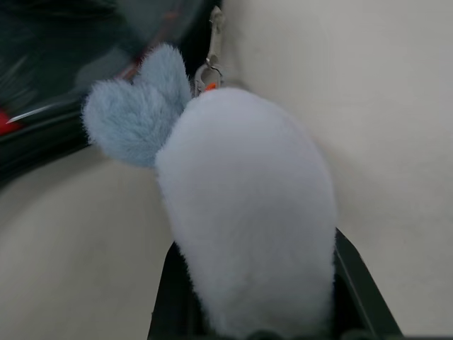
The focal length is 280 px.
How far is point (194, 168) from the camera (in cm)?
6.1
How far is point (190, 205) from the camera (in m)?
0.060
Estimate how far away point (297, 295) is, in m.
0.058
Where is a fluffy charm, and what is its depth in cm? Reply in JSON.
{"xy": [245, 183], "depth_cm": 5.8}
